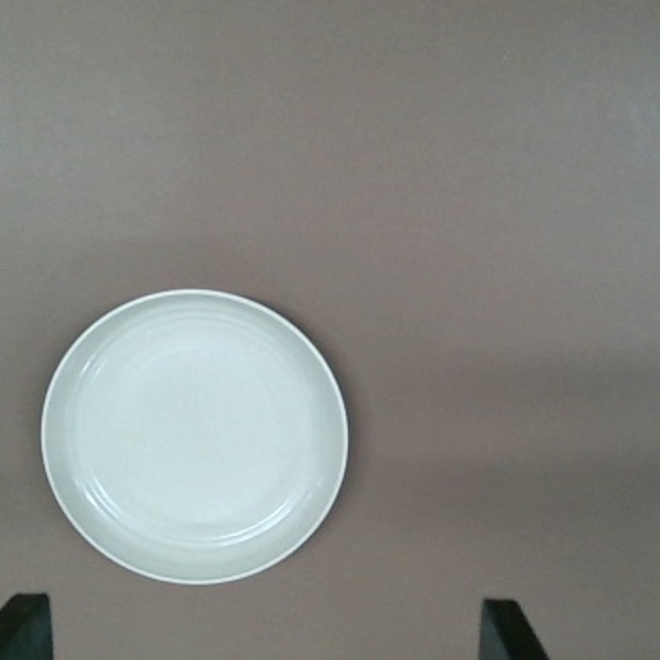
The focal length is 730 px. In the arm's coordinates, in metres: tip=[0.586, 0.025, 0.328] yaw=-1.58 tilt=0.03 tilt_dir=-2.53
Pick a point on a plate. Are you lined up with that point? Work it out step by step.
Plate: pixel (196, 427)
Where the gripper would land: (292, 375)
Offset right in the picture ≈ -0.066 m
Offset up in the picture ≈ -0.037 m
Picture right, in the arm's axes = (cos(yaw), sin(yaw)) = (cos(-1.58), sin(-1.58)) = (-0.009, -1.000)
Picture up, in the arm's axes = (-sin(yaw), cos(yaw)) = (1.000, -0.009)
Move = offset right × picture right + offset up × picture up = -0.066 × (-0.009, -1.000) + (-0.037) × (1.000, -0.009) = (-0.036, 0.066) m
Target = tip + move = (0.586, 0.025) + (-0.036, 0.066) = (0.550, 0.091) m
Length of the move = √((-0.036)² + 0.066²) = 0.075 m
Lined up (within 0.02 m)? 0.075 ≥ 0.02, so no
